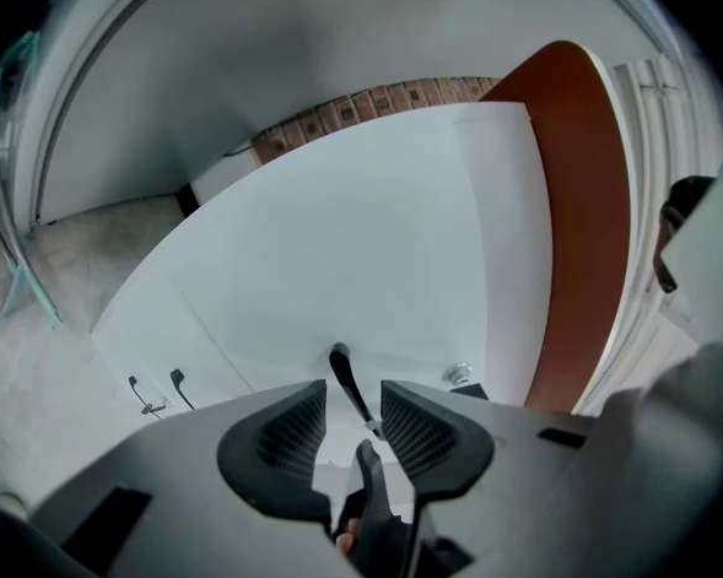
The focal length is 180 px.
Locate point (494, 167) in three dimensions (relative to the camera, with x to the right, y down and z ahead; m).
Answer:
(0.081, -0.073, 0.087)

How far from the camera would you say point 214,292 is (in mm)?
101

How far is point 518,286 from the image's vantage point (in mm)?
113

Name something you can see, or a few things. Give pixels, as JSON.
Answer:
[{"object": "white desk", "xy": [368, 259]}]

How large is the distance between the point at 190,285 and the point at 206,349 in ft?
0.17

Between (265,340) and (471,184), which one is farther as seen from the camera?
(265,340)

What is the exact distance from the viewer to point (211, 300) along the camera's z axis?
10.2 centimetres

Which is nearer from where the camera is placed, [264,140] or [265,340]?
[265,340]

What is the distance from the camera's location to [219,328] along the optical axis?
109 mm

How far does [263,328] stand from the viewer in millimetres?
109

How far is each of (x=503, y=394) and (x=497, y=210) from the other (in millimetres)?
187

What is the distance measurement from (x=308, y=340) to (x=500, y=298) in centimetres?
13.4

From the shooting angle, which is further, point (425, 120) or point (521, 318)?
point (521, 318)

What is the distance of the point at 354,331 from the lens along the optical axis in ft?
0.36

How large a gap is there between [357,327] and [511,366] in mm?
155

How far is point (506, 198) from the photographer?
0.09 m

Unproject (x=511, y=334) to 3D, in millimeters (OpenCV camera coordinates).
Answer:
(123, 37, 126)

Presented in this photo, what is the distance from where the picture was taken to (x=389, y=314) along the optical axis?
108 millimetres
